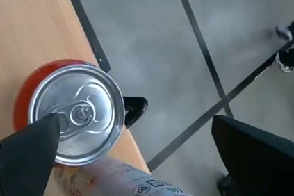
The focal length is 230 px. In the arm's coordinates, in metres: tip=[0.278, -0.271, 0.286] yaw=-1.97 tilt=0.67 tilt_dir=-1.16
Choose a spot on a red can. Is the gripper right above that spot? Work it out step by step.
Red can: at (73, 113)
Where the gripper would land: (118, 120)
Error right in the image ≈ -0.027 m
Error up in the image ≈ 0.004 m
Image right, in the arm's axes = (cos(yaw), sin(yaw)) = (cos(-1.97), sin(-1.97)) = (-0.389, -0.921)
Image up, in the arm's axes = (-sin(yaw), cos(yaw)) = (0.921, -0.389)
Move = error right × image right + error up × image up = -0.027 × (-0.389, -0.921) + 0.004 × (0.921, -0.389) = (0.014, 0.023) m
Target = tip + move = (0.278, -0.271) + (0.014, 0.023) = (0.292, -0.248) m
Distance to move = √(0.014² + 0.023²) = 0.027 m
Lined up (within 0.02 m)? 0.027 ≥ 0.02, so no
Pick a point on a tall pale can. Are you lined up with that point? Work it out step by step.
Tall pale can: at (123, 185)
Where the gripper would land: (118, 120)
Error right in the image ≈ 0.008 m
Error up in the image ≈ -0.040 m
Image right, in the arm's axes = (cos(yaw), sin(yaw)) = (cos(-1.97), sin(-1.97)) = (-0.389, -0.921)
Image up, in the arm's axes = (-sin(yaw), cos(yaw)) = (0.921, -0.389)
Move = error right × image right + error up × image up = 0.008 × (-0.389, -0.921) + (-0.040) × (0.921, -0.389) = (-0.040, 0.008) m
Target = tip + move = (0.278, -0.271) + (-0.040, 0.008) = (0.238, -0.263) m
Distance to move = √((-0.040)² + 0.008²) = 0.041 m
Lined up (within 0.02 m)? 0.041 ≥ 0.02, so no
